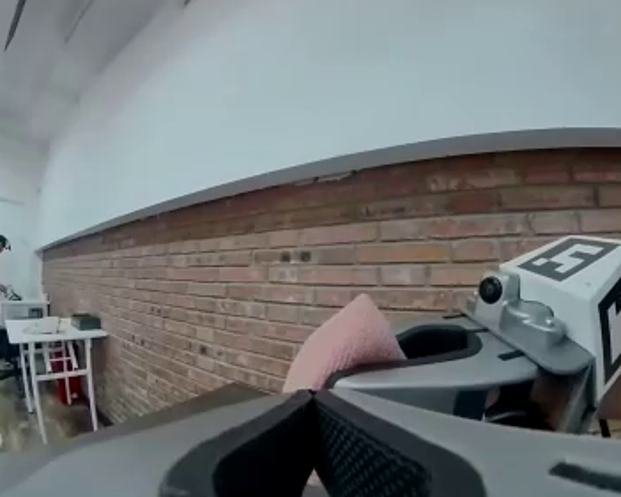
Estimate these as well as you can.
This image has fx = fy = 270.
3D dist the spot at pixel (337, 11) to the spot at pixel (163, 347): 1.499 m
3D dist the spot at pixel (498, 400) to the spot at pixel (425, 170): 0.635 m
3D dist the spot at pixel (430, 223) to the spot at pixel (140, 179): 1.227 m
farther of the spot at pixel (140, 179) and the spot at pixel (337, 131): the spot at pixel (140, 179)
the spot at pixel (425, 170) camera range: 0.639 m
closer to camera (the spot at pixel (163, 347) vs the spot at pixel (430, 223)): the spot at pixel (430, 223)
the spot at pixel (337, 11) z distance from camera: 0.673 m
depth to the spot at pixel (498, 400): 0.101 m
